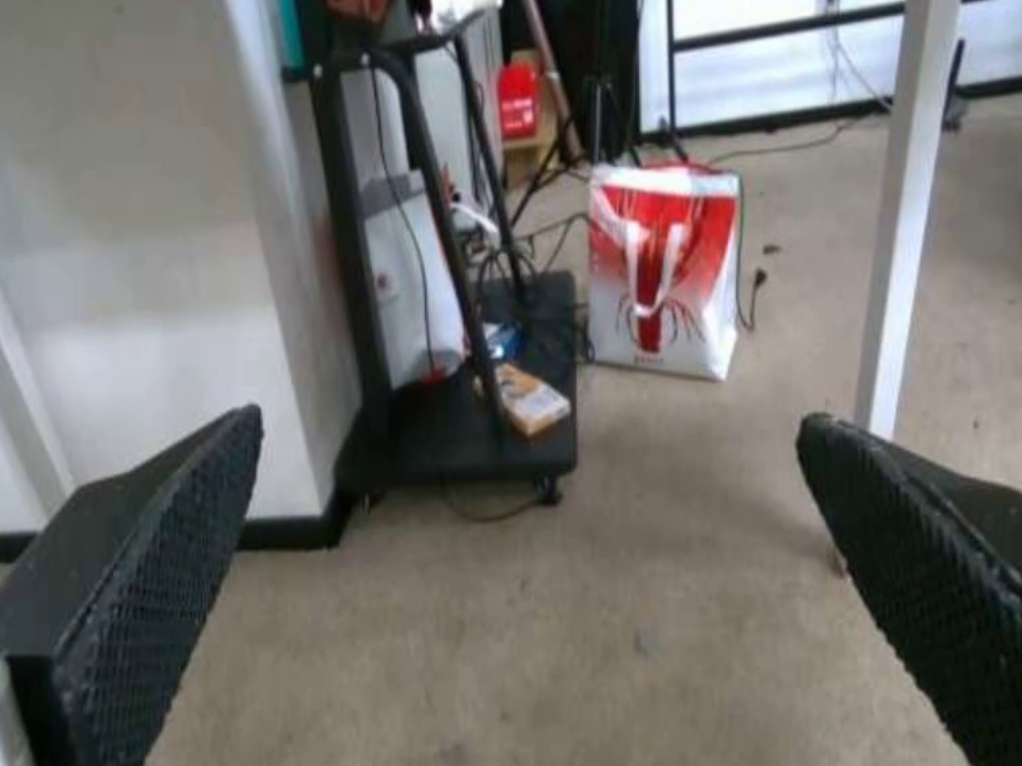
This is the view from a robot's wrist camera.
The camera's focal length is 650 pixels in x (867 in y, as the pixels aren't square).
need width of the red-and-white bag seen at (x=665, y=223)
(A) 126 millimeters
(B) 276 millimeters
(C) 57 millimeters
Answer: (B) 276 millimeters
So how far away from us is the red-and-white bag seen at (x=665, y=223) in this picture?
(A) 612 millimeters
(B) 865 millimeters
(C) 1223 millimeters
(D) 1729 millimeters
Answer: (C) 1223 millimeters
